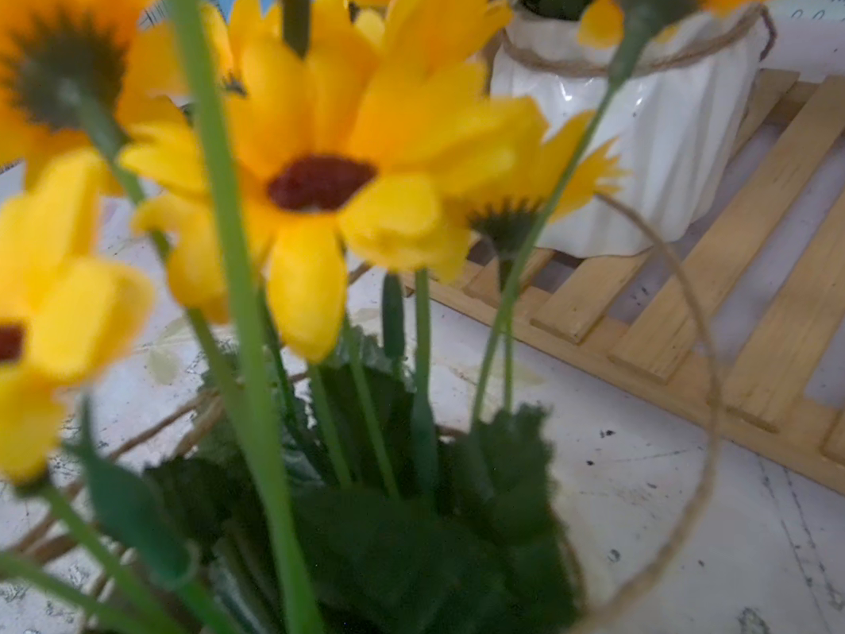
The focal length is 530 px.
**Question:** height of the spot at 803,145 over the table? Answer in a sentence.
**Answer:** It's 1.8 centimeters up.

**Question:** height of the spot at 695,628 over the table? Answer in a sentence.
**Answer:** Its height is 0.0 centimeters.

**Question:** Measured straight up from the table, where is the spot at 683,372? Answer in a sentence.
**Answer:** Its height is 1.8 centimeters.

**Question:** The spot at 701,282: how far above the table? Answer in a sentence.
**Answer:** It's 2.1 centimeters up.

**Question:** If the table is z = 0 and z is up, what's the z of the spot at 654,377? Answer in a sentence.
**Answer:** Its height is 1.9 centimeters.

